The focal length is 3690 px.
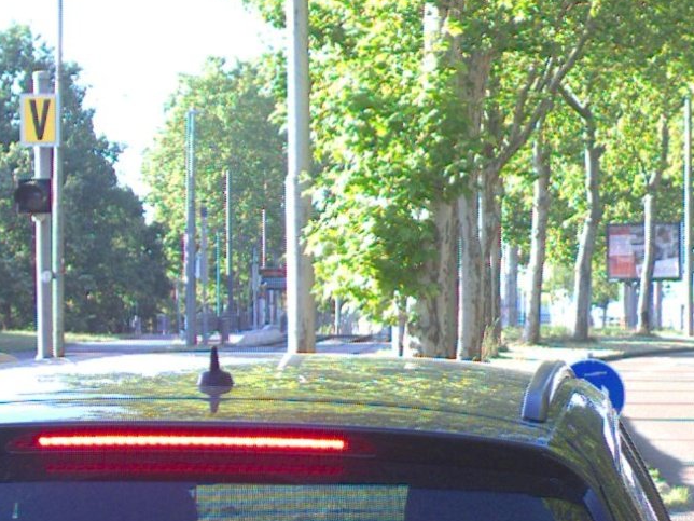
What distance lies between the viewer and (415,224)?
134 feet

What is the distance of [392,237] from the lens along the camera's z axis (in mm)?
40563

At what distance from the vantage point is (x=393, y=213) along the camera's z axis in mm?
40930

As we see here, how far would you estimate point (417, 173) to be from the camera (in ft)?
134

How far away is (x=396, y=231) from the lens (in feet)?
135
